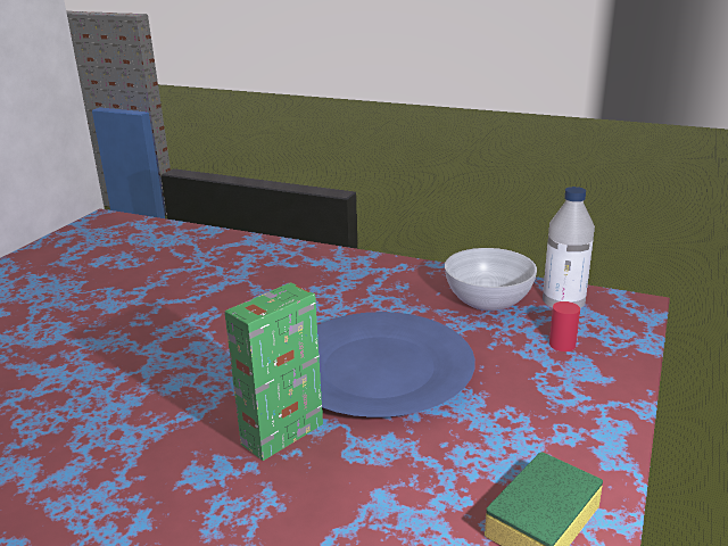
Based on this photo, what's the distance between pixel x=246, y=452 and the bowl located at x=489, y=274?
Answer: 21.0 in
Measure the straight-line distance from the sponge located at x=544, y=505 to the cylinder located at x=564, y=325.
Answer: 13.8 in
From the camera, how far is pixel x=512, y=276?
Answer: 47.0 in
